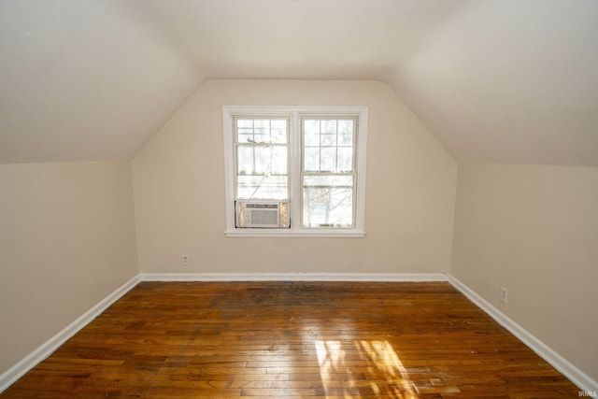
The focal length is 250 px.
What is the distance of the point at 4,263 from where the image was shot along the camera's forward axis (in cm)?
168

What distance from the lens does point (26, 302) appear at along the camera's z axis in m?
1.81

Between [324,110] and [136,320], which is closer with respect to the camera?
[136,320]

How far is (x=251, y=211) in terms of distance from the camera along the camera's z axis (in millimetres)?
3145

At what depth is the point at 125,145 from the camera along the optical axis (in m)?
2.63

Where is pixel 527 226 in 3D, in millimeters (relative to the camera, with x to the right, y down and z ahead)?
(1973, 234, 2145)

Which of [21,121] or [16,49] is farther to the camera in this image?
[21,121]

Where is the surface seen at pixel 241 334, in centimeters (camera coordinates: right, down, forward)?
(-51, 119, 220)

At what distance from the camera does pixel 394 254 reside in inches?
125

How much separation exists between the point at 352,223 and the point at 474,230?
1337 mm

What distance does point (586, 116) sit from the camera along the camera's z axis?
1438 millimetres

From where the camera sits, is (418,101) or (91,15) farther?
(418,101)

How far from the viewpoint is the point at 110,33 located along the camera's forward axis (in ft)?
4.84

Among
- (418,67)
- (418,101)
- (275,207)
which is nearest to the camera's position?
(418,67)

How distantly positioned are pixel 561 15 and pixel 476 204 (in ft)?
6.53

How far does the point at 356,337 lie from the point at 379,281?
116cm

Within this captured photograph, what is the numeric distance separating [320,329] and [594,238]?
2.10 metres

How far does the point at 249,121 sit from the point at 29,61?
1968mm

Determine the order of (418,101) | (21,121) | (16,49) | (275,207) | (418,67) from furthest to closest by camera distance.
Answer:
(275,207), (418,101), (418,67), (21,121), (16,49)

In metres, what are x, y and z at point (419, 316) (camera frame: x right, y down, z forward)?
(1.19, 1.16, 2.47)

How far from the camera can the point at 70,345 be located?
2055 millimetres

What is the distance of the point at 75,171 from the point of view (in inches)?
87.4

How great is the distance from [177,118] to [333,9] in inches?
84.7
